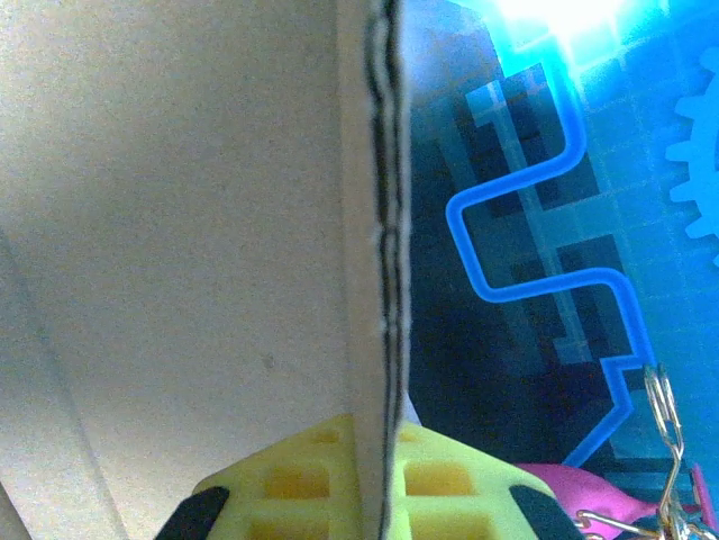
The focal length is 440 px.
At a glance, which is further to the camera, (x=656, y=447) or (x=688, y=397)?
(x=656, y=447)

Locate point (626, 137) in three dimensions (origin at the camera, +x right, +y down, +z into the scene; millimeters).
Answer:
(232, -119, 381)

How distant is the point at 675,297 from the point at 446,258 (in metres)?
0.223

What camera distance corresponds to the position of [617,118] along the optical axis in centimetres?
37.8

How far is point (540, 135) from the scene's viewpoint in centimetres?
41.0

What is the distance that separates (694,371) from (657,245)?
0.447ft

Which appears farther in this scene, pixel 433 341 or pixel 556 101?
pixel 433 341

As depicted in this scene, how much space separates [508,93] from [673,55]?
0.127 meters

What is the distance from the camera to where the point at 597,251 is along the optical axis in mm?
427

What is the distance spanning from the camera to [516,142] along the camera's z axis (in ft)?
1.384

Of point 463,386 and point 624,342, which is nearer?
point 624,342

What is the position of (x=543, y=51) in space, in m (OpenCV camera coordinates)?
(0.160, -0.196, 0.383)

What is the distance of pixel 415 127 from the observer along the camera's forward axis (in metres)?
0.460

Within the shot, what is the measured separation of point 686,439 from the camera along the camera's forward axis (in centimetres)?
45.7

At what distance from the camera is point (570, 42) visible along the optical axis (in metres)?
0.372

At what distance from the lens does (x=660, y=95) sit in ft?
1.176

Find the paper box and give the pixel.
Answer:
[169, 225]

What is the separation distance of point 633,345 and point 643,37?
0.285 m
